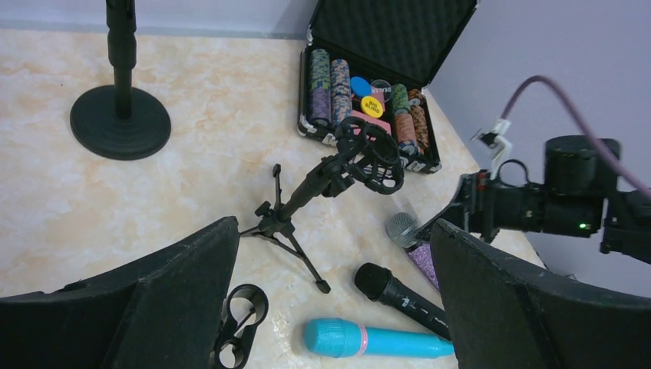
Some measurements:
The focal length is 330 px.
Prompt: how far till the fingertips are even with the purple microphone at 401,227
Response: It's 0.207 meters.

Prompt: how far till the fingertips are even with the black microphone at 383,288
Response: It's 0.100 meters.

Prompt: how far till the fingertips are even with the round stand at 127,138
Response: It's 0.223 meters.

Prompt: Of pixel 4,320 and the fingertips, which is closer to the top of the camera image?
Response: The fingertips are closer to the top edge than pixel 4,320.

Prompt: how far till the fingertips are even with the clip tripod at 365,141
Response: It's 0.174 meters.

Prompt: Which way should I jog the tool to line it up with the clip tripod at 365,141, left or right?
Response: I'd say right.

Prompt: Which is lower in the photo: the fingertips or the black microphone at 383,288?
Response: The black microphone at 383,288 is lower in the photo.

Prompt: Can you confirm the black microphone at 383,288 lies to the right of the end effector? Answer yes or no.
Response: yes

